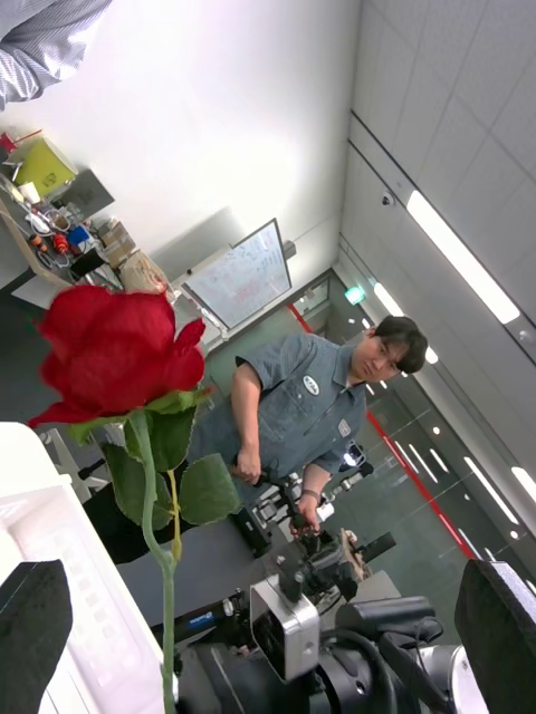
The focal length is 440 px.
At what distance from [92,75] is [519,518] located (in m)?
5.650

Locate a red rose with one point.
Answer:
(117, 353)

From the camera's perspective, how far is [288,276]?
4.942 metres

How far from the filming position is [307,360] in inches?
53.87

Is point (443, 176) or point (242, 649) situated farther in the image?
point (443, 176)

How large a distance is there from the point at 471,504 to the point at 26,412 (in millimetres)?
4744

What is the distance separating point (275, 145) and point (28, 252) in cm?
222.6

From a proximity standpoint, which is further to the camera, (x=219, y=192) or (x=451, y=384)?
(x=451, y=384)

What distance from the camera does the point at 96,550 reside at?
2.146 ft

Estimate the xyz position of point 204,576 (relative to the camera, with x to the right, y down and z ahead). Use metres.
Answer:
(-0.427, 1.544, 3.063)

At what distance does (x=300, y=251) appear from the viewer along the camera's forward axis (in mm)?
5208

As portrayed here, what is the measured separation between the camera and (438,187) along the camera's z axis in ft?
10.392

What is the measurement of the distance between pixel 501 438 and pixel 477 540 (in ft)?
3.864

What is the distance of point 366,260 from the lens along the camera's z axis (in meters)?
5.319

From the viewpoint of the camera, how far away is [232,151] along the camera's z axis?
2976mm

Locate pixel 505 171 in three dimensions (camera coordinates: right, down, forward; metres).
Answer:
(1.395, -1.086, 2.526)

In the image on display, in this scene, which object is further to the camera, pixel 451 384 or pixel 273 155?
pixel 451 384

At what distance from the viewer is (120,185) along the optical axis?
2591 millimetres
